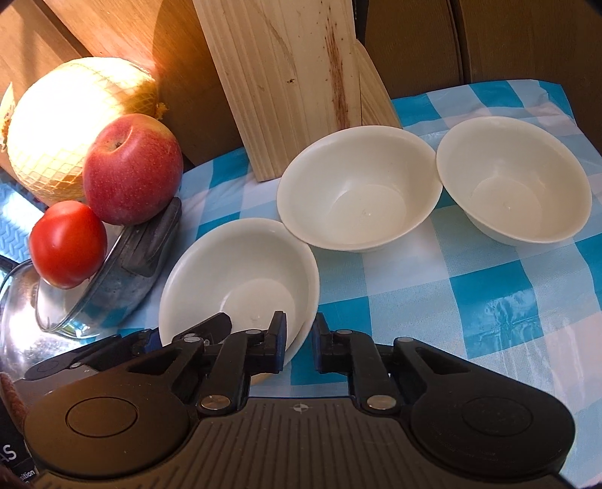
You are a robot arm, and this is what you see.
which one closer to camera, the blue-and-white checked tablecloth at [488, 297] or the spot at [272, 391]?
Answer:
blue-and-white checked tablecloth at [488, 297]
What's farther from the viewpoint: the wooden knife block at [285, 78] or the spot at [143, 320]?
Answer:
spot at [143, 320]
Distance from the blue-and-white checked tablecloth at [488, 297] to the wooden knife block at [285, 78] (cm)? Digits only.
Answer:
21.4
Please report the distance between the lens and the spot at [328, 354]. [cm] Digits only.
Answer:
9.5
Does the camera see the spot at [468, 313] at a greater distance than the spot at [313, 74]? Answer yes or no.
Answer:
no
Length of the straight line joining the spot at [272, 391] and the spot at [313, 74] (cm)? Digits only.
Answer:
23.3
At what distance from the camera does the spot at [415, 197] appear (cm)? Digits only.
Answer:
17.9
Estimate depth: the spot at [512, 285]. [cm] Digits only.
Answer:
14.2
